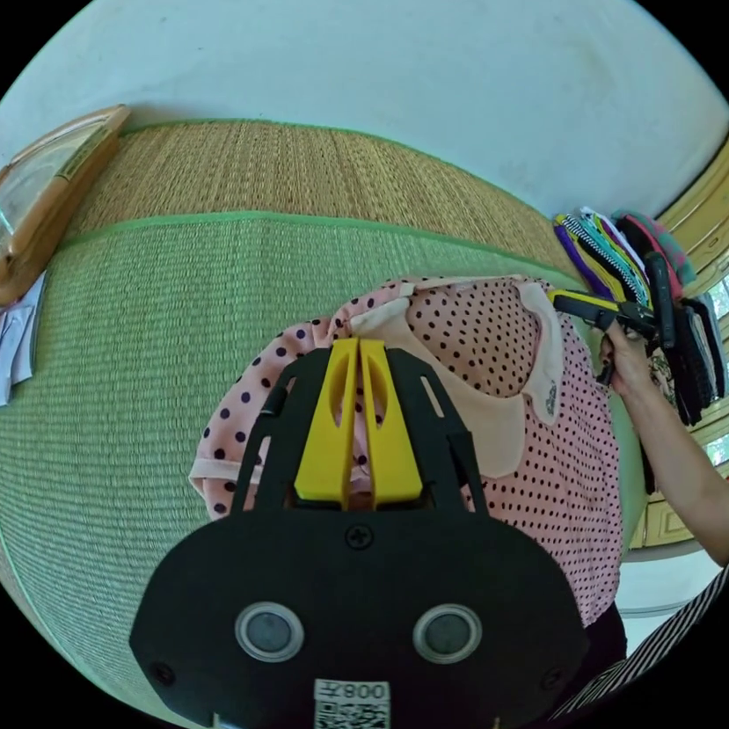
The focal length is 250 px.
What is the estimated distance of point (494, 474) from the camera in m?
0.228

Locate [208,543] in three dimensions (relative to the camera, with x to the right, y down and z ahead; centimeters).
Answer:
(-3.7, 4.4, 4.3)

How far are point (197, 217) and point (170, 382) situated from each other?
17.7cm

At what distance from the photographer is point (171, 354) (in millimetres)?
159

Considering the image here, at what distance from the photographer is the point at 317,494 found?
0.063m

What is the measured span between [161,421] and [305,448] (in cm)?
15.0

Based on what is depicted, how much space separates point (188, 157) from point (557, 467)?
674 mm

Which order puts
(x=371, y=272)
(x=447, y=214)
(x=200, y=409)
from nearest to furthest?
1. (x=200, y=409)
2. (x=371, y=272)
3. (x=447, y=214)

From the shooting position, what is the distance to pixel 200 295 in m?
0.180

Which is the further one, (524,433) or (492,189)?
(492,189)

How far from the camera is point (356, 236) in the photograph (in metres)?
0.263

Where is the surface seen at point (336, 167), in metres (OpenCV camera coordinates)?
(-0.042, -0.295, 0.298)

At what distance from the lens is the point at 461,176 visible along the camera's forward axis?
1.482ft

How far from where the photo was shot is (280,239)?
224 millimetres

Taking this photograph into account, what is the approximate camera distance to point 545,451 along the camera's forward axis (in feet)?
0.876

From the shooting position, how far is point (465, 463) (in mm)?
70

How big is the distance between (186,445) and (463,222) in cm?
48.8

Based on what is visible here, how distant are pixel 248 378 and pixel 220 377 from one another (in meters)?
0.025

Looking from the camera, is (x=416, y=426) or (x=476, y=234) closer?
(x=416, y=426)

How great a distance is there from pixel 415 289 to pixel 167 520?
302mm

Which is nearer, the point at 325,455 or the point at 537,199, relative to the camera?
the point at 325,455

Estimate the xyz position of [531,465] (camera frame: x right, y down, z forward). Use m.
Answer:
(0.205, 0.127, 0.251)

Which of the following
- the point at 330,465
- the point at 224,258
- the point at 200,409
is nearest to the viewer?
the point at 330,465
